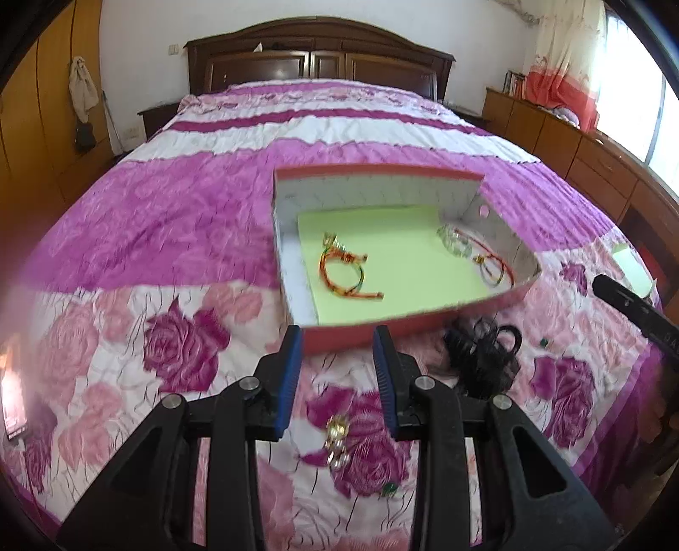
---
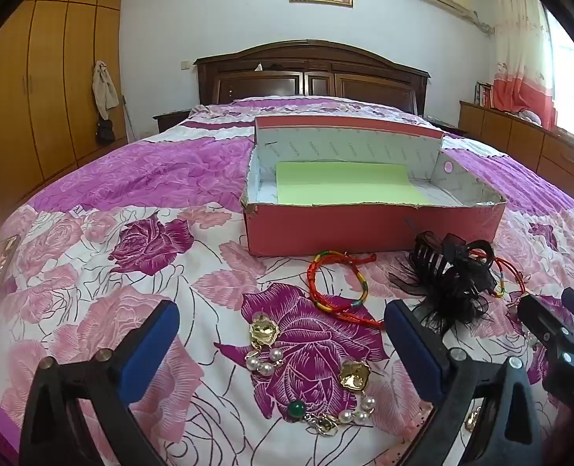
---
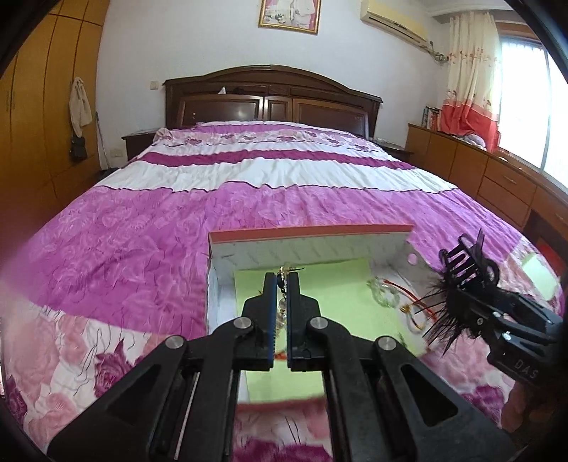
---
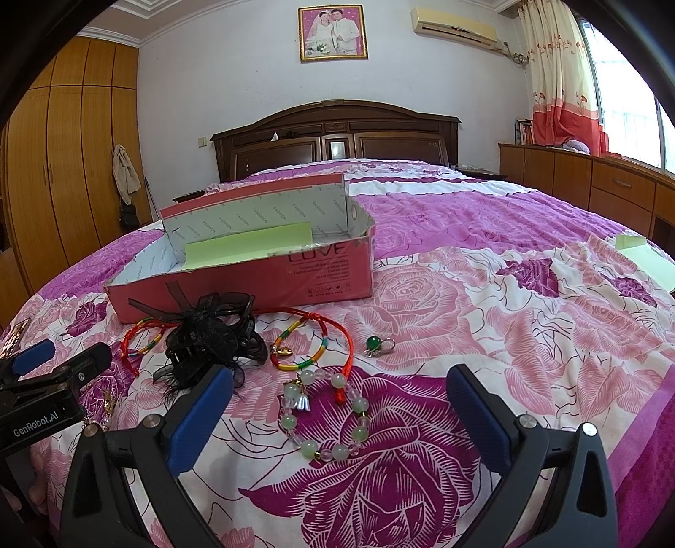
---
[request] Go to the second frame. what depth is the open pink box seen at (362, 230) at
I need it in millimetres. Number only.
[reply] 173
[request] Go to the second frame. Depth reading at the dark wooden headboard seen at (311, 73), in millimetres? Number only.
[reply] 1655
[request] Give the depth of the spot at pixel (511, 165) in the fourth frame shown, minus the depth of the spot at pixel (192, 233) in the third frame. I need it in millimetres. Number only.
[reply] 1330
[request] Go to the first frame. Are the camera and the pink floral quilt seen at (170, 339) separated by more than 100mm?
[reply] yes
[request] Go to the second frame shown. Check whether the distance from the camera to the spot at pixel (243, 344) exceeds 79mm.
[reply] yes
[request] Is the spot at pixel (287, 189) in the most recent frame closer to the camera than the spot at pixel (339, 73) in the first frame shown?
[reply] yes
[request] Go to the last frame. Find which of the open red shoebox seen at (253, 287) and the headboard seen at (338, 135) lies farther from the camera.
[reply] headboard
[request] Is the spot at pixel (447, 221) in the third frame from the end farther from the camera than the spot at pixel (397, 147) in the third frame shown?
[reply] no
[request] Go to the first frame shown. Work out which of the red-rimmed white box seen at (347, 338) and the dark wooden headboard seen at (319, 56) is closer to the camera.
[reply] red-rimmed white box
